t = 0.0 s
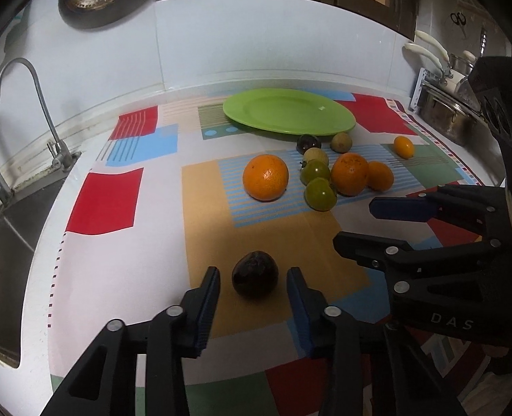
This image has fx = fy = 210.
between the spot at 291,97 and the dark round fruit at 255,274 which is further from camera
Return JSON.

{"value": "spot at 291,97"}

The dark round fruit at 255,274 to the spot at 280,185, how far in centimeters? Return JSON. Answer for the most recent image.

{"value_cm": 8.3}

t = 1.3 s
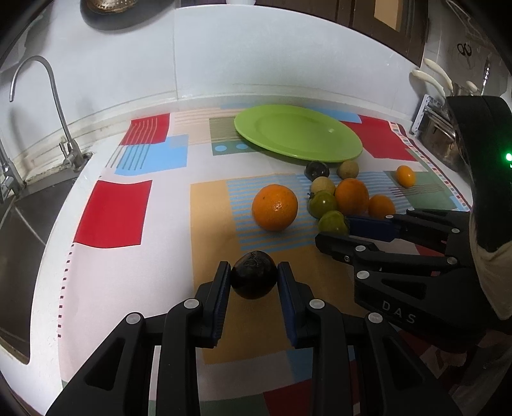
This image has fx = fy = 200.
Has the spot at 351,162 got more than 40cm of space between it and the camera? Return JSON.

{"value": false}

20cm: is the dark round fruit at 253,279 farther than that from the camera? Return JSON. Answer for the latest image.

{"value": false}

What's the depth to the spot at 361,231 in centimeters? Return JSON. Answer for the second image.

{"value_cm": 15.6}

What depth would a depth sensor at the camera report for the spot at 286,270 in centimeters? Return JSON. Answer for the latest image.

{"value_cm": 10.7}

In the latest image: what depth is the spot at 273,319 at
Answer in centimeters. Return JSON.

{"value_cm": 12.7}

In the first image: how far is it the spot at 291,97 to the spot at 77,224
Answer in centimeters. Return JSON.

{"value_cm": 40.6}

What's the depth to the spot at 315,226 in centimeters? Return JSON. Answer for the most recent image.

{"value_cm": 18.6}

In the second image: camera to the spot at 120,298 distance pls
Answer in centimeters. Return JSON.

{"value_cm": 12.3}

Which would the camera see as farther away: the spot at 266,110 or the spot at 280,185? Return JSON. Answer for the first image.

{"value": "spot at 266,110"}

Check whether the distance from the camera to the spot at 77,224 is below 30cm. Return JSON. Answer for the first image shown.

{"value": true}

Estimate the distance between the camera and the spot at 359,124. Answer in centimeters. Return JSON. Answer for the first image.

{"value_cm": 32.8}

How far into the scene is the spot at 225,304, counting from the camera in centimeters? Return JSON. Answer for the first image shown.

{"value_cm": 12.3}

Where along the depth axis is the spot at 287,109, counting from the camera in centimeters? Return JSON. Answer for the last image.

{"value_cm": 35.7}

